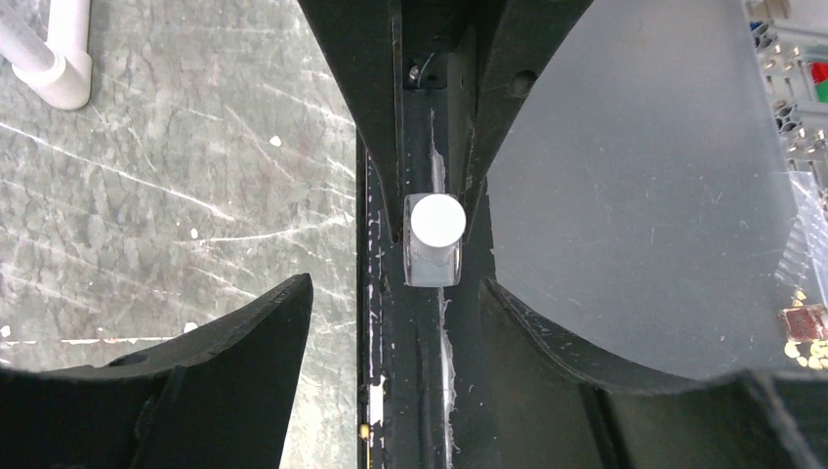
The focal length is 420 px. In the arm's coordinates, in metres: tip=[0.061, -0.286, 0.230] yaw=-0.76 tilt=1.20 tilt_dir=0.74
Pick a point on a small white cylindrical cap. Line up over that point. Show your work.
Small white cylindrical cap: pixel (438, 215)
Where the gripper would land: (356, 335)
Error right in the picture ≈ 0.005 m
Error up in the picture ≈ 0.013 m
Picture right, in the arm's axes = (cos(yaw), sin(yaw)) = (cos(-0.76), sin(-0.76)) = (0.725, -0.689)
Picture up, in the arm's axes = (-sin(yaw), cos(yaw)) = (0.689, 0.725)
Move = error right * picture right + error up * picture up = 0.005 * (0.725, -0.689) + 0.013 * (0.689, 0.725) = (0.013, 0.006) m
New position = tip + move = (0.061, -0.286) + (0.013, 0.006) = (0.074, -0.280) m
Distance to move = sqrt(0.013^2 + 0.006^2) = 0.014 m
Already lined up (within 0.02 m)? 0.014 < 0.02, so yes
